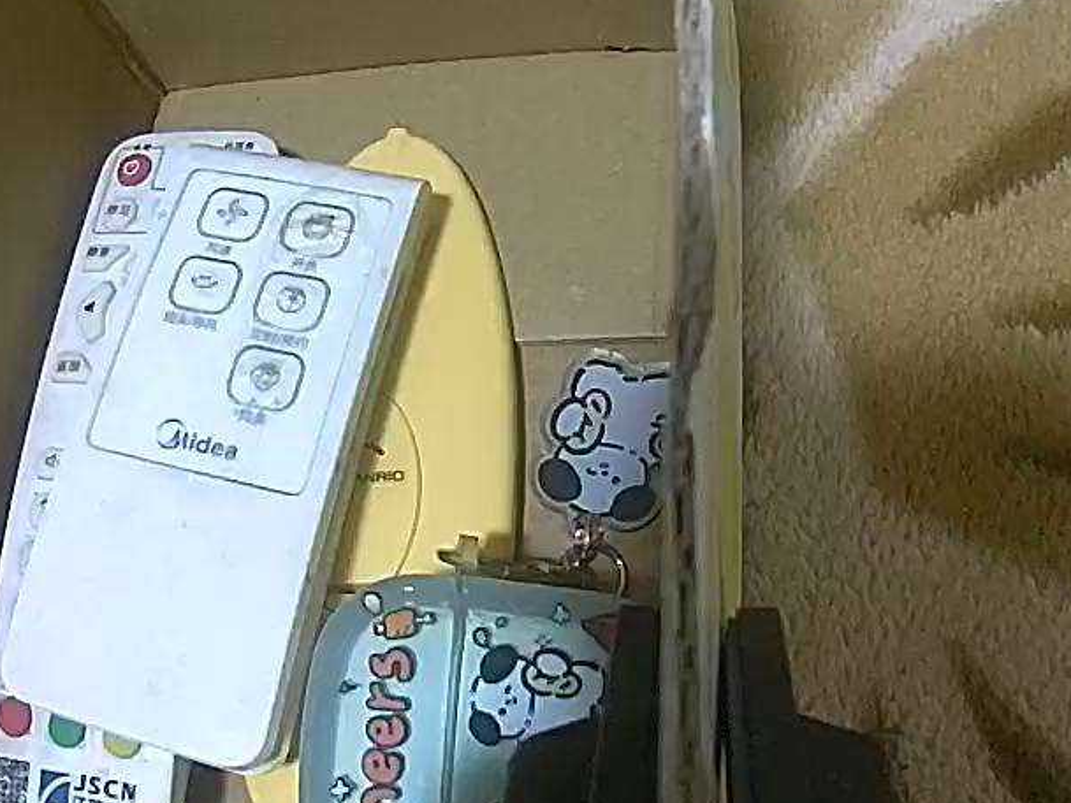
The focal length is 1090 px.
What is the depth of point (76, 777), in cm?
15.3
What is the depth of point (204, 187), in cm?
18.8
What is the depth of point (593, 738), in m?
0.093
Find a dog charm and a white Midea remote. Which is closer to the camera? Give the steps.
Dog charm: pixel (598, 427), depth ≈ 19.1 cm
White Midea remote: pixel (211, 462), depth ≈ 16.5 cm
Comparison: 16.5 < 19.1
Answer: white Midea remote
